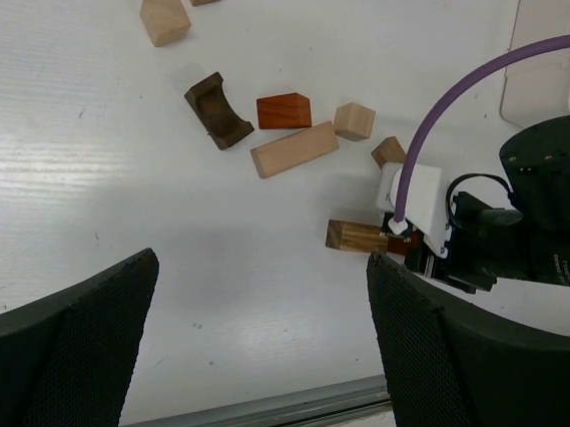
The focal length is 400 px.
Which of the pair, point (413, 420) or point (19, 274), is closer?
point (413, 420)

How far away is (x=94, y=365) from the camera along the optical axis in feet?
0.329

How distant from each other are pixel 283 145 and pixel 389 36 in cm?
19.1

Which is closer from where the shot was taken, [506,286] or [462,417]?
[462,417]

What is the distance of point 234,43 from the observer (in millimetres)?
367

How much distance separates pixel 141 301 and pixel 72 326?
0.046 metres

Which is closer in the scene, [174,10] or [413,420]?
[413,420]

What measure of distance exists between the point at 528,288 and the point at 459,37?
361 mm

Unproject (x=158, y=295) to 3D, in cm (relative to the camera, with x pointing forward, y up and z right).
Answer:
(35.0, -7.3, -11.3)

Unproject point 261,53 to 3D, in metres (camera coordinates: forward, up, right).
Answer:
(0.380, 0.155, -0.022)

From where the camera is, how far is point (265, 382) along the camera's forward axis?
400mm

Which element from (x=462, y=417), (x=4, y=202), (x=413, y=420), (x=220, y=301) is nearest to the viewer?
(x=462, y=417)

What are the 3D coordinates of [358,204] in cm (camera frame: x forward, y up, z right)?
(43.7, 0.9, 8.1)

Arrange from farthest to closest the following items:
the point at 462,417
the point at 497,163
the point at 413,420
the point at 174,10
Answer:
the point at 497,163, the point at 174,10, the point at 413,420, the point at 462,417

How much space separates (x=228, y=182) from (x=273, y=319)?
14.5cm

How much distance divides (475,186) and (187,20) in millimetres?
399

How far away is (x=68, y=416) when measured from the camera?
0.290 ft

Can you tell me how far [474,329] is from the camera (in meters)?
0.076

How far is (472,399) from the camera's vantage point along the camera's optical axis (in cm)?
7.0

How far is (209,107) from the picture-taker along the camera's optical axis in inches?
13.70

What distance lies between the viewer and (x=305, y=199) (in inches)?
16.08

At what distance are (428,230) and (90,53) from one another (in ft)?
0.993

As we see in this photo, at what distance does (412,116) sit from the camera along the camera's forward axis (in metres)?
0.463
